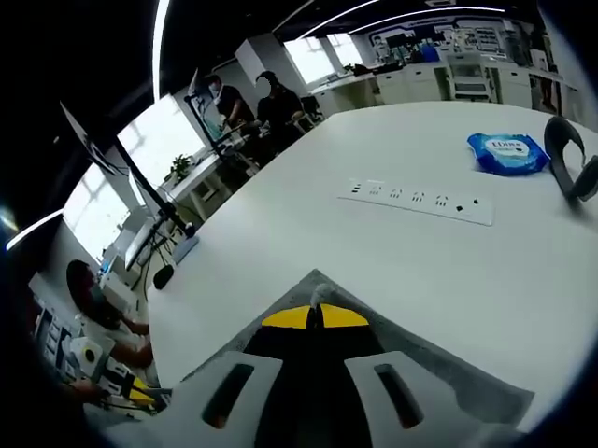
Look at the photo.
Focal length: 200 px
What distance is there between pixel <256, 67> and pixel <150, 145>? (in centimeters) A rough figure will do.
~275 cm
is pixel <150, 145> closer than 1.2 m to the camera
Nope
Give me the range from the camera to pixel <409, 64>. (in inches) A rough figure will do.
~76 in
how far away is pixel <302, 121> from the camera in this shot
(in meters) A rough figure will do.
~1.93 m
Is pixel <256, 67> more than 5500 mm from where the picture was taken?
Nope
